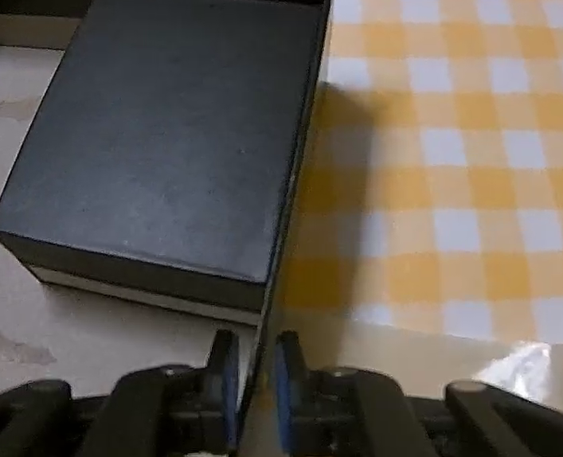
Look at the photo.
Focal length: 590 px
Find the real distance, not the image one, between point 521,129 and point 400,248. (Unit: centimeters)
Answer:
8.3 cm
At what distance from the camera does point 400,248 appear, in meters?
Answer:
0.229 m
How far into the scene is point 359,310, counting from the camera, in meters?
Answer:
0.220 m
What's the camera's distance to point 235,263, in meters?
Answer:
0.174 m
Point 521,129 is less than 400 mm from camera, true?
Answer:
yes
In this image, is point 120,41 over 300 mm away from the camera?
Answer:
no
